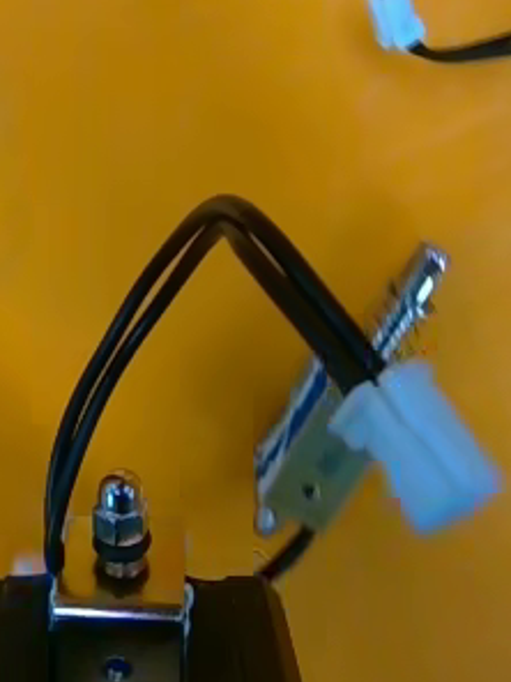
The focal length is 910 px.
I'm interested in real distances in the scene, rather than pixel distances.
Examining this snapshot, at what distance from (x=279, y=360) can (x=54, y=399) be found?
4.3 centimetres

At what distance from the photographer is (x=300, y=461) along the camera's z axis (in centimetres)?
16.1

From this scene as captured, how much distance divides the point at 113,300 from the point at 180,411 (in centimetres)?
2.5

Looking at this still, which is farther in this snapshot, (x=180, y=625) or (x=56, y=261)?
(x=56, y=261)

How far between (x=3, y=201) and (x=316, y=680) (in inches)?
4.70

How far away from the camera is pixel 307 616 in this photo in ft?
0.644

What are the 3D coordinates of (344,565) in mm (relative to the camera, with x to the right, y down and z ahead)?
(17, 43, 191)

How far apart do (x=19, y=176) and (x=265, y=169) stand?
4.2 cm

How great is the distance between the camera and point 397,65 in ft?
0.480

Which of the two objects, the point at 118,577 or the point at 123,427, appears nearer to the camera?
the point at 118,577

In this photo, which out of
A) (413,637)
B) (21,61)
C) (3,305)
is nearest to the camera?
(21,61)

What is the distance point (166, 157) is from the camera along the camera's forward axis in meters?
0.150

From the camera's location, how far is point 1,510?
0.594ft

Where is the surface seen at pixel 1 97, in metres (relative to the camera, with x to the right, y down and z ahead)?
(-0.042, -0.040, 0.143)

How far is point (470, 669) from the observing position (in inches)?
8.04

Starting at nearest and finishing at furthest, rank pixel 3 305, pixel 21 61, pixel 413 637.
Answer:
pixel 21 61 → pixel 3 305 → pixel 413 637

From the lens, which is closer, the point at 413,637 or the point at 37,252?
the point at 37,252

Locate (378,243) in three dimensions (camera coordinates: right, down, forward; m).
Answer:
(0.021, -0.017, 0.160)

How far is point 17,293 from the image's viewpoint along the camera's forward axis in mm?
160

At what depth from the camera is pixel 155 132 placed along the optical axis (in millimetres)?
148

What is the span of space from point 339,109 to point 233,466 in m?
0.071

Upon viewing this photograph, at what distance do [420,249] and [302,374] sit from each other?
0.101ft

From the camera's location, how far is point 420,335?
6.63 inches
